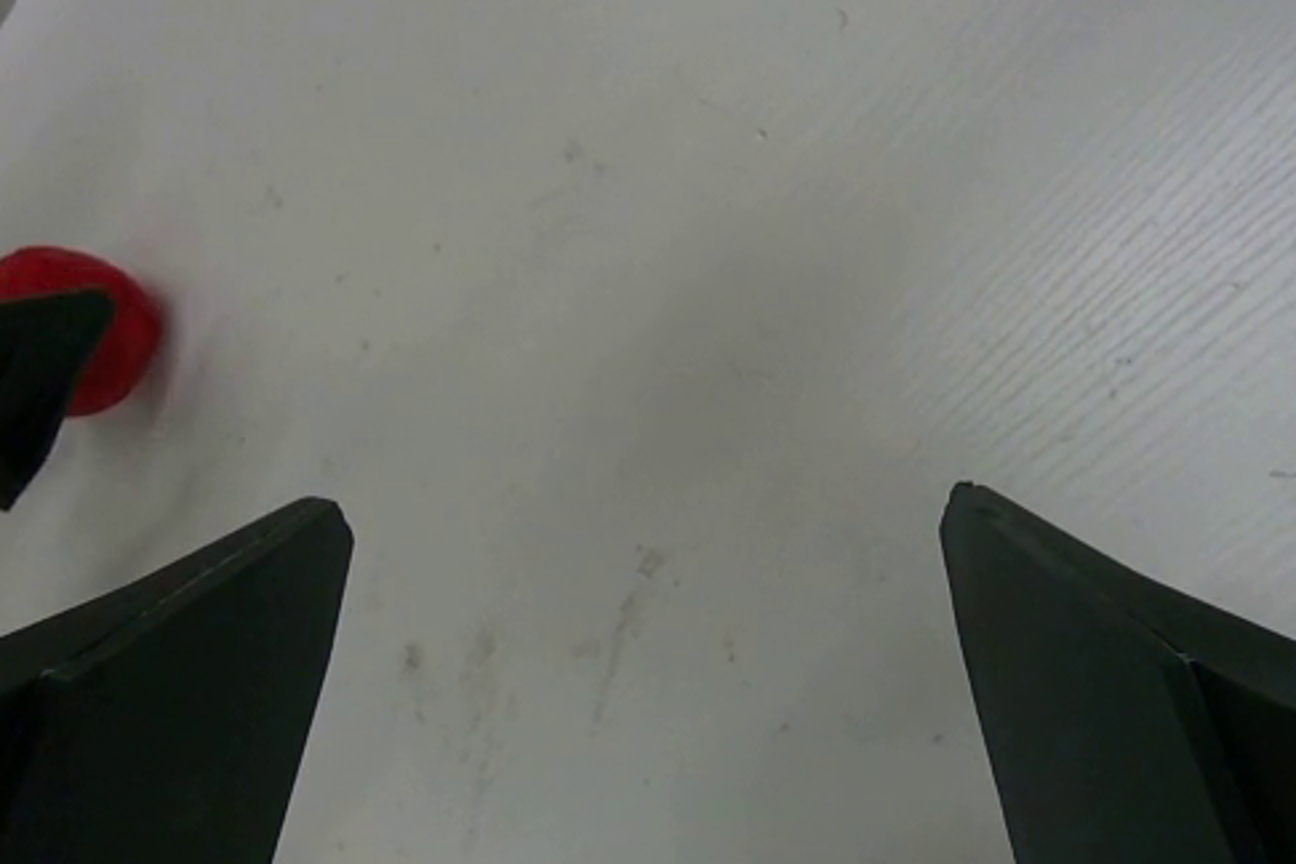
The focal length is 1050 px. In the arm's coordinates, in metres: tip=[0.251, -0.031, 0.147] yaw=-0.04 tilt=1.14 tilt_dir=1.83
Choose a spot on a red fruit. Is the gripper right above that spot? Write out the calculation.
Red fruit: pixel (41, 268)
Where the gripper would land: (944, 537)
Offset right in the image ≈ -0.320 m
Offset up in the image ≈ 0.109 m
Image right, in the arm's axes = (cos(yaw), sin(yaw)) = (cos(-0.04), sin(-0.04)) = (0.999, -0.040)
Image up, in the arm's axes = (-sin(yaw), cos(yaw)) = (0.040, 0.999)
Move = offset right × image right + offset up × image up = -0.320 × (0.999, -0.040) + 0.109 × (0.040, 0.999) = (-0.315, 0.122) m
Target = tip + move = (0.251, -0.031) + (-0.315, 0.122) = (-0.064, 0.091) m
Distance to move = √((-0.315)² + 0.122²) = 0.338 m
Lined up (within 0.02 m)? 0.338 ≥ 0.02, so no
